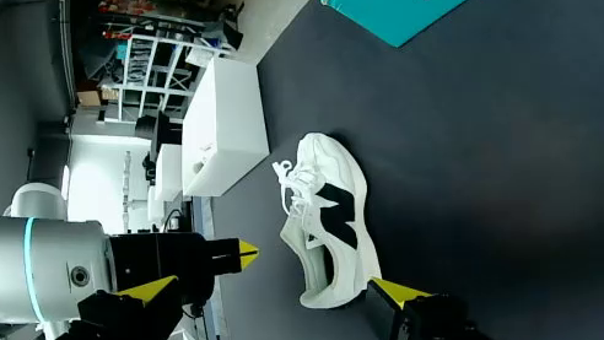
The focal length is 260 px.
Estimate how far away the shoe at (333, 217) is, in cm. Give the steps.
True span ≈ 12.4 cm
Opposite edges: (284, 226), (364, 213)
Span in pixels = sqrt((364 - 284)^2 + (226 - 213)^2) = 81 px
Depth = focal length * true span / span in pixels = 260 * 12.4 / 81 = 39.8 cm
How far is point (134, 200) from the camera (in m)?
3.675
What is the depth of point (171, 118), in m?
4.531
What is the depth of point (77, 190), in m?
3.820
